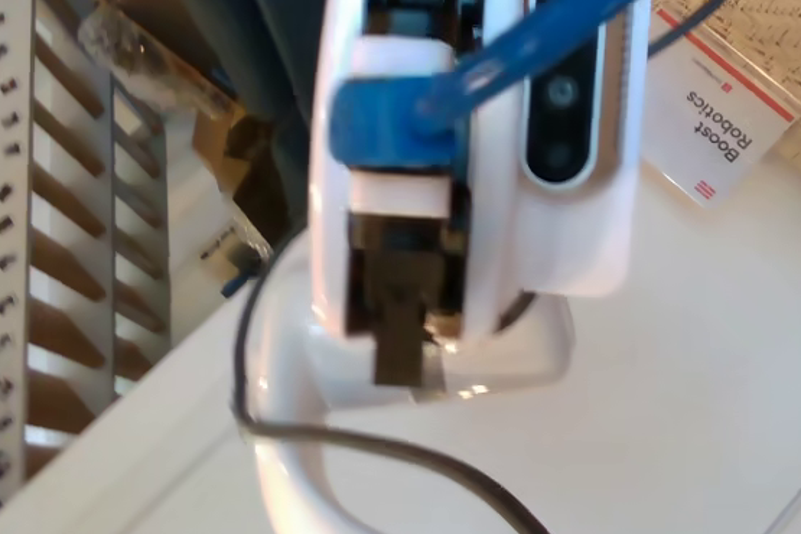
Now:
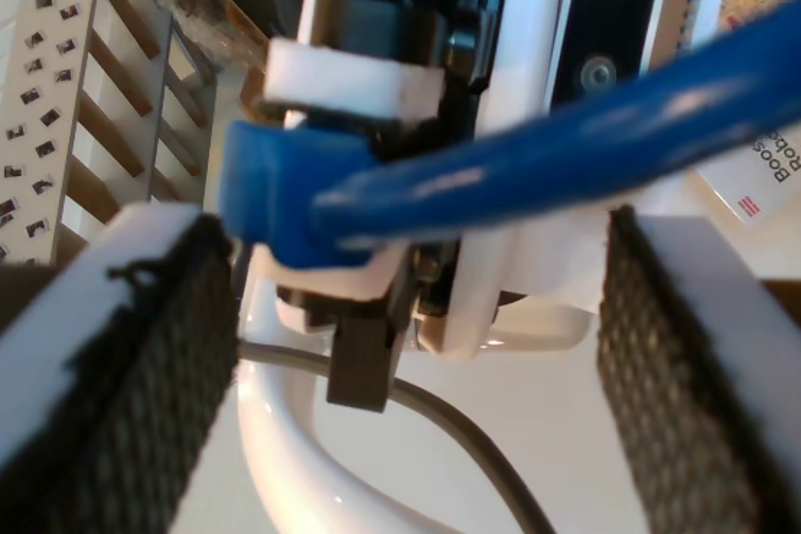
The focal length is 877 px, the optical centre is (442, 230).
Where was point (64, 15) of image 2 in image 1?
[3, 89]
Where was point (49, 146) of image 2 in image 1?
[7, 221]
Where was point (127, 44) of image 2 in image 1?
[71, 107]
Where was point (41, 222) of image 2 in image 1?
[10, 300]
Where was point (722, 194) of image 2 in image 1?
[677, 181]
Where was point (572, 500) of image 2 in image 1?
[578, 498]
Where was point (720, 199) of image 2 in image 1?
[677, 186]
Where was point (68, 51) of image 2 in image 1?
[13, 124]
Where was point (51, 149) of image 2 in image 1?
[9, 224]
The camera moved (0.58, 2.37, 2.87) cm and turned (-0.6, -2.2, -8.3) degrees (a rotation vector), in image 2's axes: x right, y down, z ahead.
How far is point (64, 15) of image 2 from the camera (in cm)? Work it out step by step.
In image 1: (3, 89)
Lens distortion: small
Without the rotation = (3, 89) rotated by (0.6, 2.2, 8.3) degrees = (68, 24)
Disparity in y = 24 - 15 = 9 px, too small to triangulate
Estimated depth ~ 335.5 cm
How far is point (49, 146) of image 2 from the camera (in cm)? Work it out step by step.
In image 1: (7, 221)
Lens distortion: small
Without the rotation = (7, 221) rotated by (0.6, 2.2, 8.3) degrees = (54, 153)
Disparity in y = 153 - 146 = 7 px, too small to triangulate
Estimated depth ~ 316.5 cm
